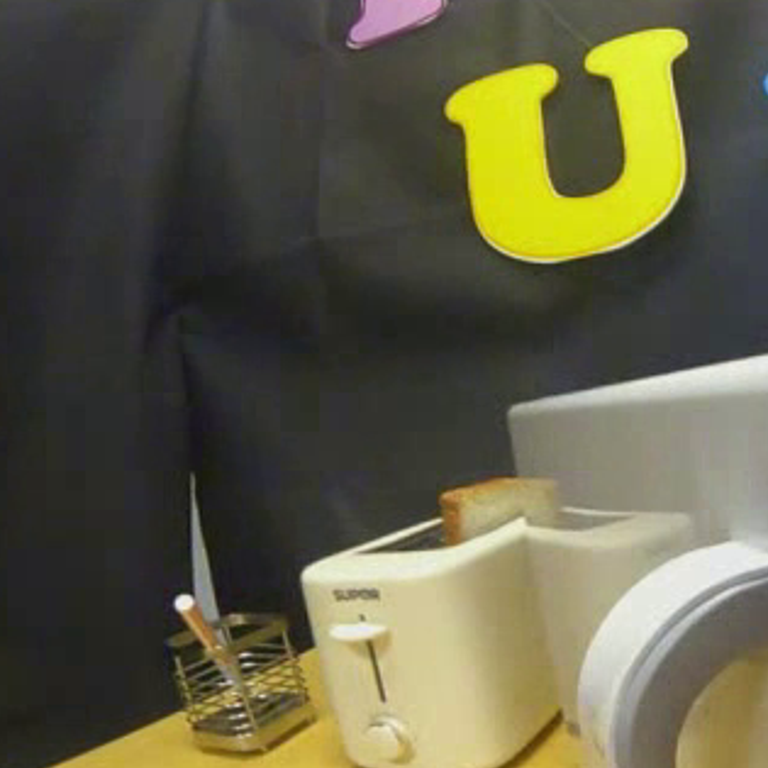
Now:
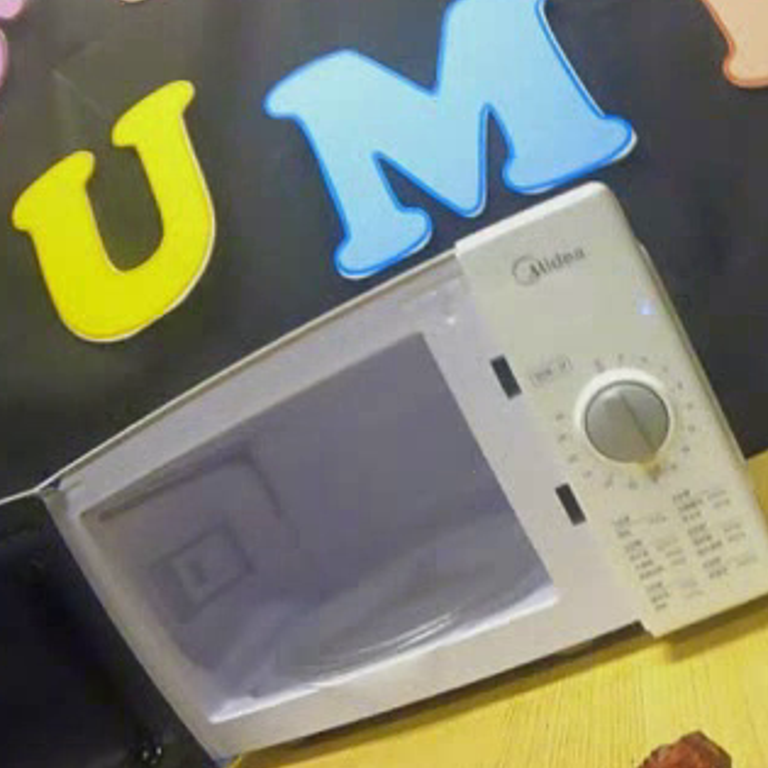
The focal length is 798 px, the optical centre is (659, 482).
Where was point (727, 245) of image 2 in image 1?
out of view
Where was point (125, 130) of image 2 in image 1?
[602, 59]
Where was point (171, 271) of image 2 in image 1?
[620, 214]
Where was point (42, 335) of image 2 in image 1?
[448, 231]
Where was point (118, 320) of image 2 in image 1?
[543, 243]
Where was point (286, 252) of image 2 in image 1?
[749, 235]
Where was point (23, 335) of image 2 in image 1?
[424, 225]
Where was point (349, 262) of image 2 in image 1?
out of view
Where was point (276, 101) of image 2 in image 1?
out of view
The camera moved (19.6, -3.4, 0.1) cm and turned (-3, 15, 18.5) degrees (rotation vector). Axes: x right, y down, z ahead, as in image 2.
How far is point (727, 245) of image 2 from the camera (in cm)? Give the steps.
Match in image 1: out of view, so can't triangulate
Depth by eye ≈ 78.6 cm
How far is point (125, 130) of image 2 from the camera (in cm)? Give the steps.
Match in image 1: (602, 59)
Lens distortion: too large to triangulate
Depth by eye ≈ 74.6 cm
